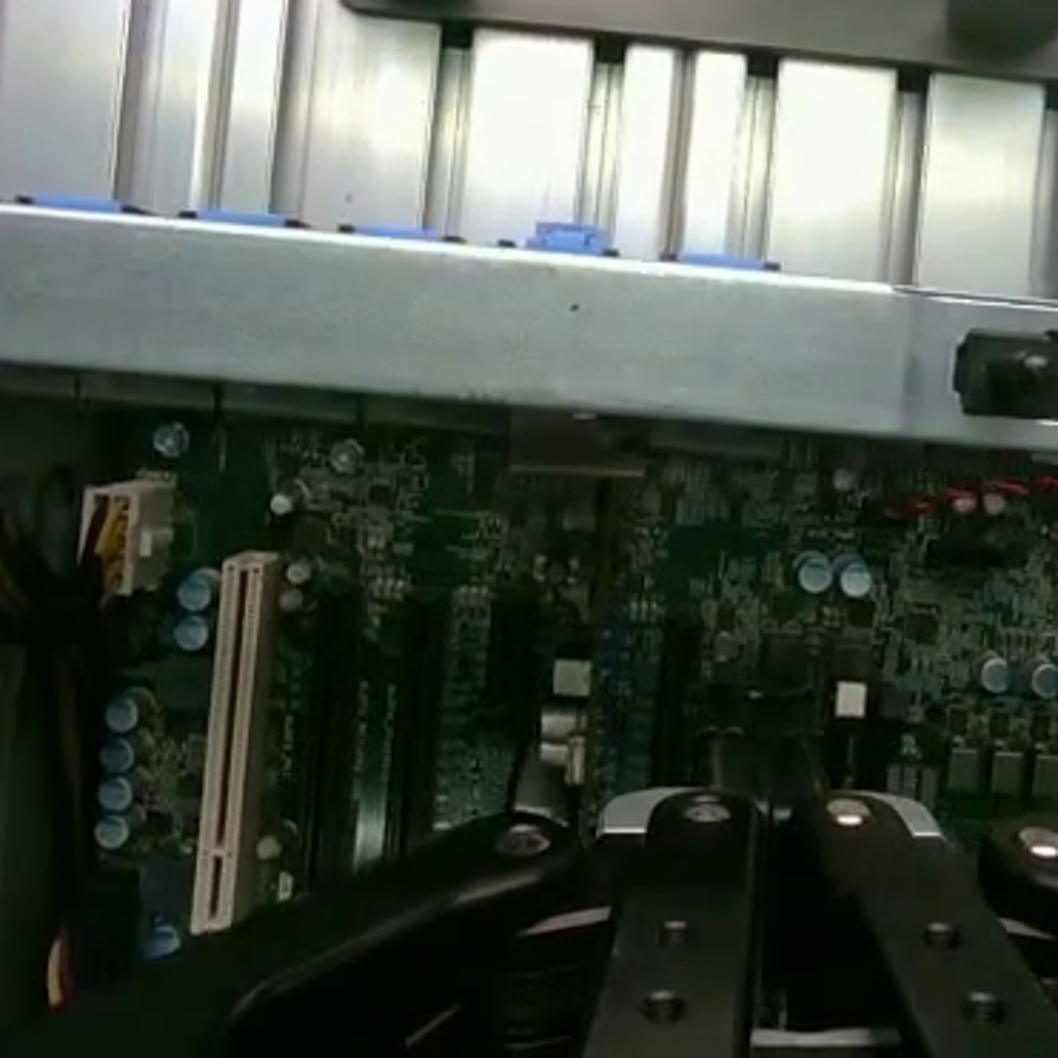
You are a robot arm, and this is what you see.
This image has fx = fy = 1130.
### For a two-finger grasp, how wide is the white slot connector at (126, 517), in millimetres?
About 20 millimetres.

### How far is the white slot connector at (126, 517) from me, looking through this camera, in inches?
I'd say 9.6 inches.

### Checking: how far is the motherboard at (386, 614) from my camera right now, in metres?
0.269 metres from the camera.

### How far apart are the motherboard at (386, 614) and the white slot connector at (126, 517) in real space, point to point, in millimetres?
About 62 millimetres.

